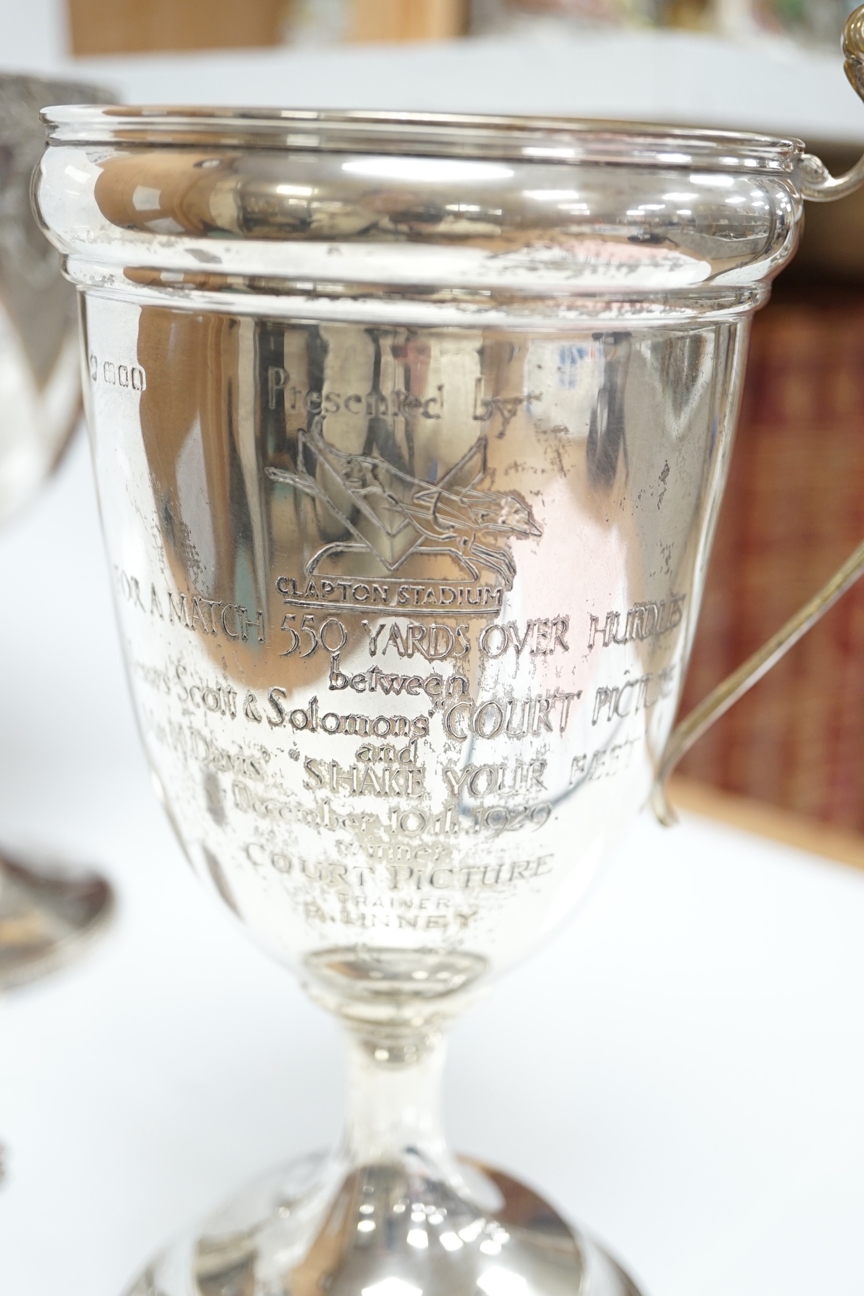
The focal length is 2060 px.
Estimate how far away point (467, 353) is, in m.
0.257
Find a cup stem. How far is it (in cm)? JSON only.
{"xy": [394, 1102], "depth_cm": 33.7}
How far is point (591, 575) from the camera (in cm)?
27.5
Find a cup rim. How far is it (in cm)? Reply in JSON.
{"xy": [420, 135], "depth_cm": 24.9}
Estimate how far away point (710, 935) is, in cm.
45.9
